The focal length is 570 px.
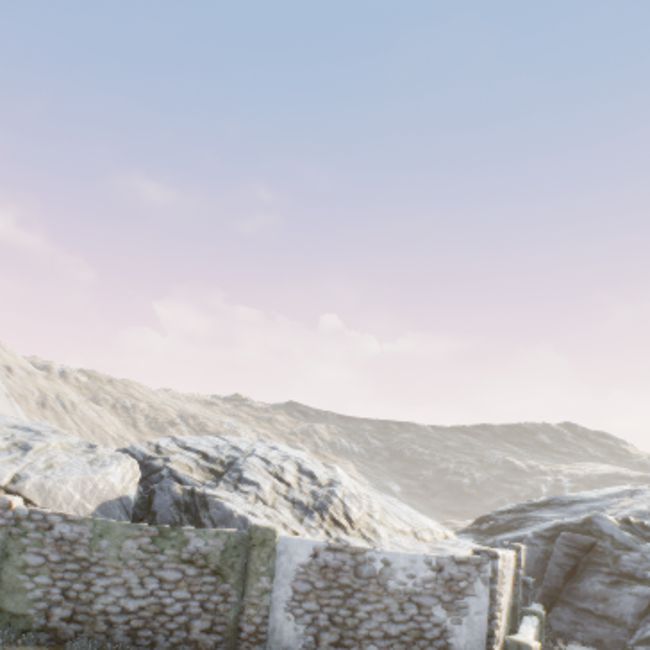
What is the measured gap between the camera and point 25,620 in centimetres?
1141

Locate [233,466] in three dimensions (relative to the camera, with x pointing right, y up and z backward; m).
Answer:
(-3.75, -5.84, -22.11)

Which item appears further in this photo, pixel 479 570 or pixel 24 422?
pixel 24 422

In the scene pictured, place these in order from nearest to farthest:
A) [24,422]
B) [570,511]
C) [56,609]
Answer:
1. [56,609]
2. [24,422]
3. [570,511]

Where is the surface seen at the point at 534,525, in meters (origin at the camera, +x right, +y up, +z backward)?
(10.62, -10.58, -29.69)

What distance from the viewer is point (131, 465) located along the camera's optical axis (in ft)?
58.3

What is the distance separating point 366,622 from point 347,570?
1.33m

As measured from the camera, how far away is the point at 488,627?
13871mm

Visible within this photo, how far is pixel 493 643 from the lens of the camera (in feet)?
45.2

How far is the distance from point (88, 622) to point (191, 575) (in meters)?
2.61

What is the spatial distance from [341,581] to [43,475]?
8607 millimetres

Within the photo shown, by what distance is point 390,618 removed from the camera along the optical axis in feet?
43.9

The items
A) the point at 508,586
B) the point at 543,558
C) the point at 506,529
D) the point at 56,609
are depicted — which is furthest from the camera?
the point at 506,529

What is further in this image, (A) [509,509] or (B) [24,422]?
(A) [509,509]

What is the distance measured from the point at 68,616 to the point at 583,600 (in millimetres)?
18605

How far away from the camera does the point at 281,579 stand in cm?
1303

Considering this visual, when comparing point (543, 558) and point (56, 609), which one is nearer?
point (56, 609)

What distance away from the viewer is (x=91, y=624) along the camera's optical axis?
1172 cm

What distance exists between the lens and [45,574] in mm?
11794

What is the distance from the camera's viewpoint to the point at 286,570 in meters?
13.1

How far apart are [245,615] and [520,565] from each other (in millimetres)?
11126

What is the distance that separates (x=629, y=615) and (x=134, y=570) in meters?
16.9

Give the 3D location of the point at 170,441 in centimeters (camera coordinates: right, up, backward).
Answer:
(-693, -531, -2424)
